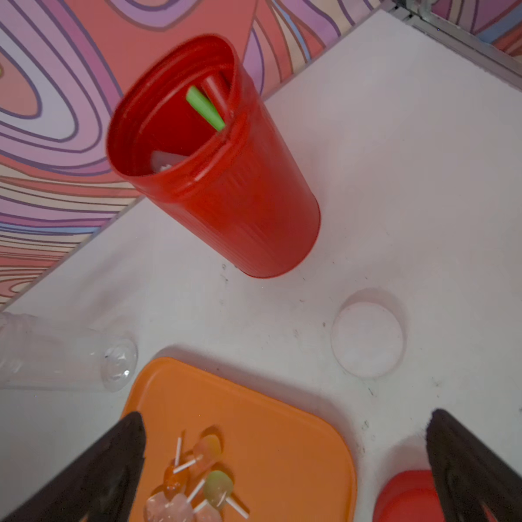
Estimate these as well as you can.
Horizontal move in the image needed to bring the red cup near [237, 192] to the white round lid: right.
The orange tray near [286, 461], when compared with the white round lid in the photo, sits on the left.
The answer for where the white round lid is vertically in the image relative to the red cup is down.
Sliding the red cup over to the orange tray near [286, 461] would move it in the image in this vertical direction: down.
